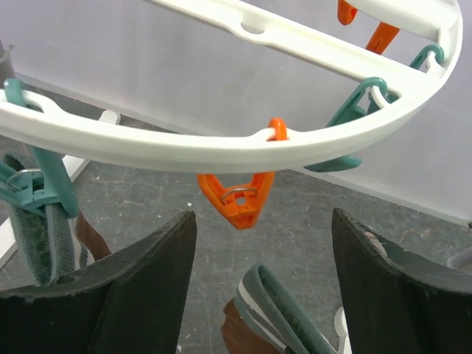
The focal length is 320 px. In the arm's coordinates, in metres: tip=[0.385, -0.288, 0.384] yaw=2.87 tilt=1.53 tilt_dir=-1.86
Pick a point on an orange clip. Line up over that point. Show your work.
Orange clip: at (241, 203)
Spot straight below the gripper: (263, 217)
Offset right in the picture: about -0.010 m
Offset up in the picture: about 0.009 m
Picture right, in the arm's axes = (cos(yaw), sin(yaw)) = (cos(2.87), sin(2.87)) = (-0.963, 0.268)
Picture up, in the arm's axes = (-sin(yaw), cos(yaw)) = (-0.268, -0.963)
Move = offset right * picture right + offset up * picture up = -0.010 * (-0.963, 0.268) + 0.009 * (-0.268, -0.963) = (0.007, -0.011) m
New position = tip + move = (0.385, -0.288) + (0.007, -0.011) = (0.392, -0.299) m
Length of the move = sqrt(0.007^2 + (-0.011)^2) = 0.013 m
Already lined up (within 0.02 m)? 0.013 < 0.02, so yes
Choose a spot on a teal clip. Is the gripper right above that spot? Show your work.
Teal clip: at (42, 184)
Spot straight below the gripper: (263, 217)
Offset right in the picture: about -0.095 m
Offset up in the picture: about 0.004 m
Picture right, in the arm's axes = (cos(yaw), sin(yaw)) = (cos(2.87), sin(2.87)) = (-0.963, 0.268)
Picture up, in the arm's axes = (-sin(yaw), cos(yaw)) = (-0.268, -0.963)
Move = offset right * picture right + offset up * picture up = -0.095 * (-0.963, 0.268) + 0.004 * (-0.268, -0.963) = (0.090, -0.029) m
New position = tip + move = (0.385, -0.288) + (0.090, -0.029) = (0.475, -0.317) m
Length of the move = sqrt(0.090^2 + (-0.029)^2) = 0.095 m
Lined up (within 0.02 m)? 0.095 >= 0.02, so no
